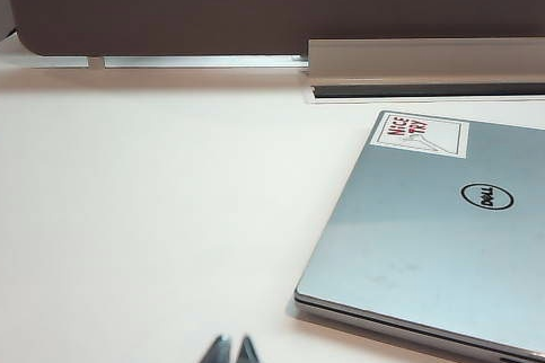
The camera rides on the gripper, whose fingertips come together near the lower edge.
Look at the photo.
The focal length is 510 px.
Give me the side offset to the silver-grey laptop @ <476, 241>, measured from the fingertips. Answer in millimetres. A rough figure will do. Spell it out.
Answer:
right one hundred forty-six millimetres
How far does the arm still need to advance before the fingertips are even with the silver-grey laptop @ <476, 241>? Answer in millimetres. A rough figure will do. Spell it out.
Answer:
two hundred twenty-eight millimetres
